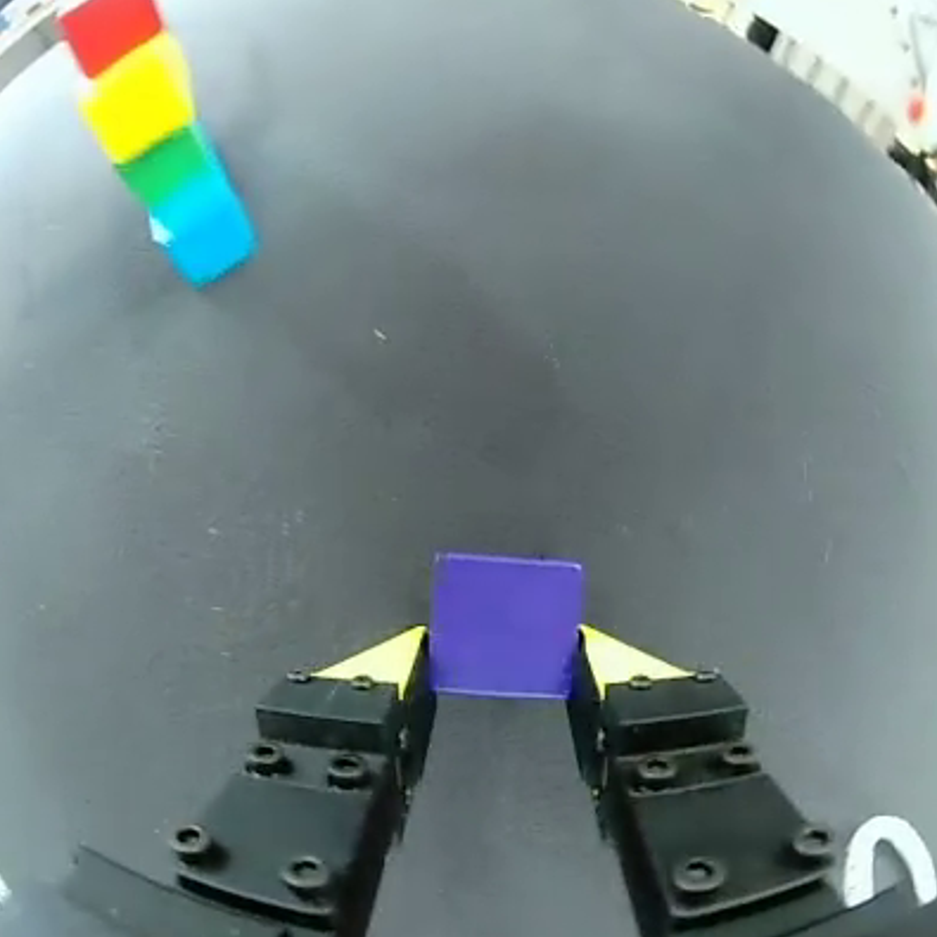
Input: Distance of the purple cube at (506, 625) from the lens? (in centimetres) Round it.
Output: 9 centimetres
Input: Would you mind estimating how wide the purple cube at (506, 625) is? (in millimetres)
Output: 30 millimetres
